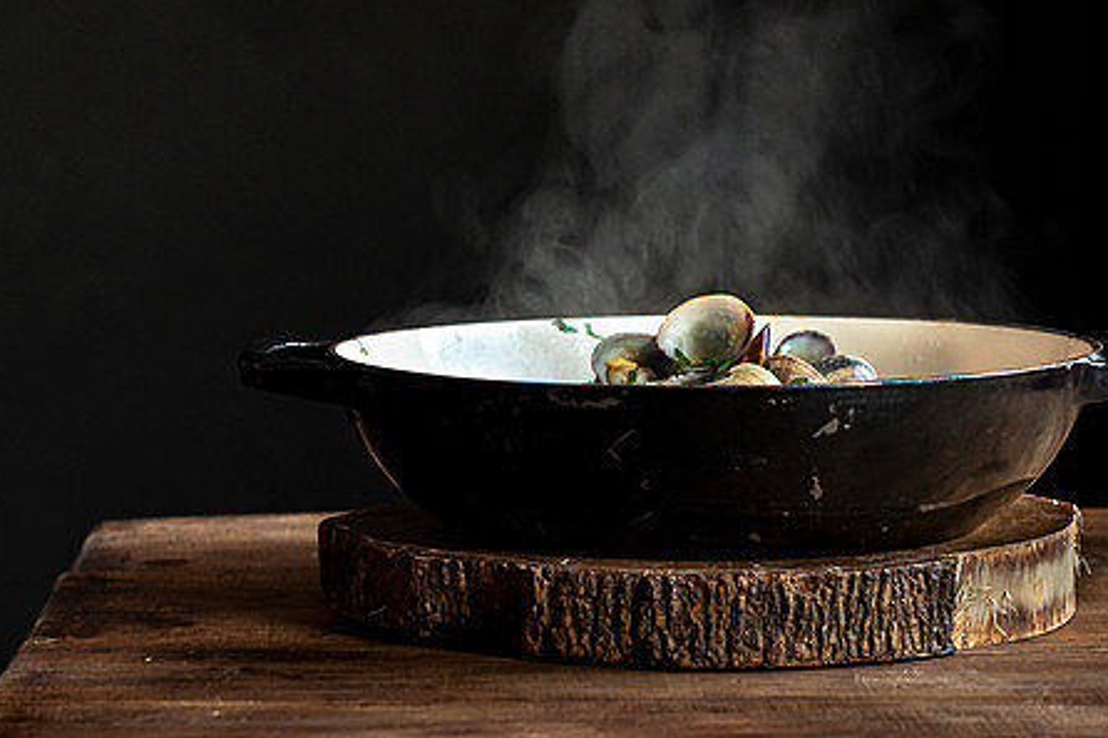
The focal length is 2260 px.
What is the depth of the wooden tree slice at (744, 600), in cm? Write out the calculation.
Edges: (324, 595), (1079, 581)
Actual span ≈ 35.3 cm
Apparent span = √((1079 - 324)² + (595 - 581)²) = 755 px
Depth = focal length · actual span / apparent span = 2260 · 35.3 / 755 = 105.7 cm
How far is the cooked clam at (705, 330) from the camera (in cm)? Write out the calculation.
Edges: (655, 336), (753, 336)
Actual span ≈ 5.4 cm
Apparent span = 753 - 655 = 98 px
Depth = focal length · actual span / apparent span = 2260 · 5.4 / 98 = 124.5 cm
